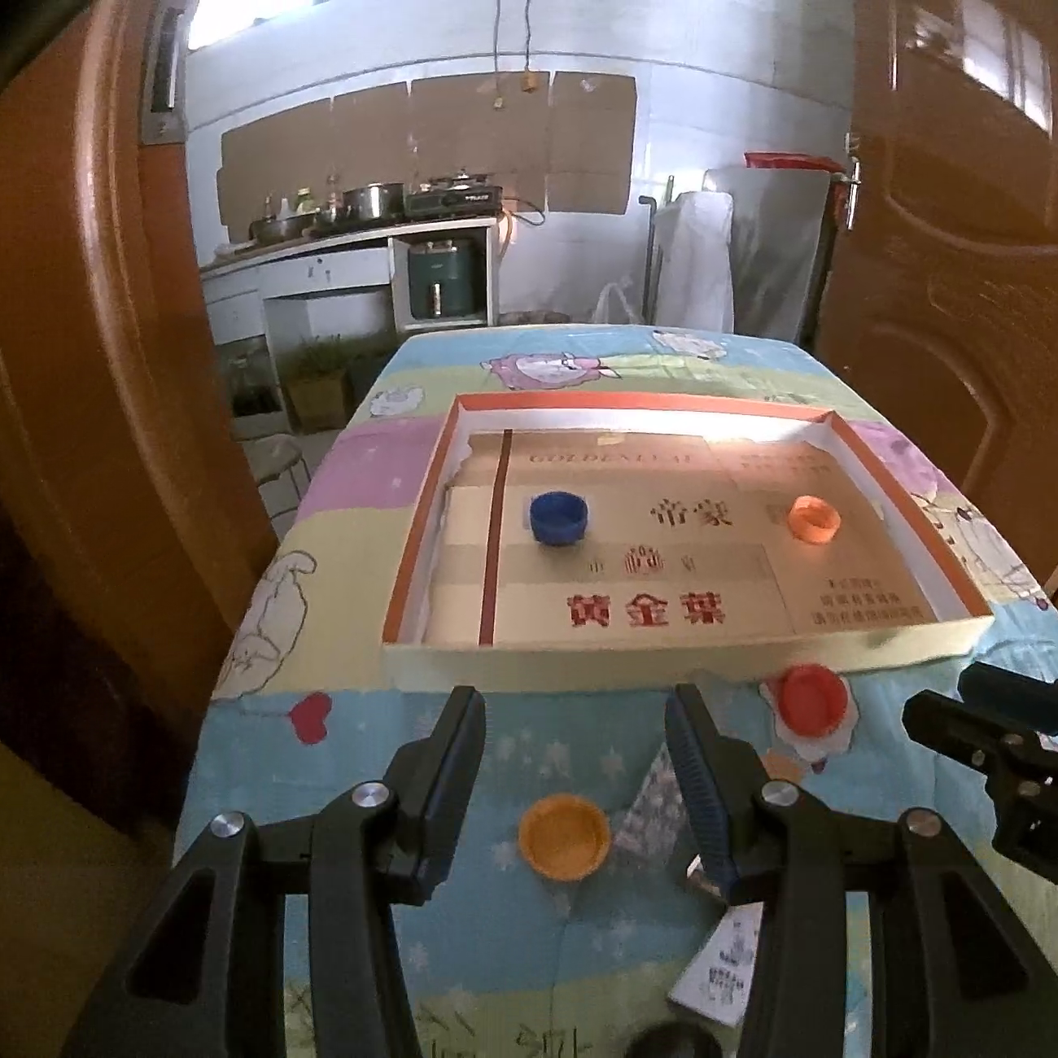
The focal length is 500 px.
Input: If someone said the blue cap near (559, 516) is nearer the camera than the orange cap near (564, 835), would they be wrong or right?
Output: Wrong.
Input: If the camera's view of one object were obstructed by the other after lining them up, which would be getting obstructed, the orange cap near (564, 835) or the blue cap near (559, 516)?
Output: The blue cap.
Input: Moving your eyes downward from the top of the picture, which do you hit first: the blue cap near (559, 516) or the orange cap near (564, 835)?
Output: The blue cap.
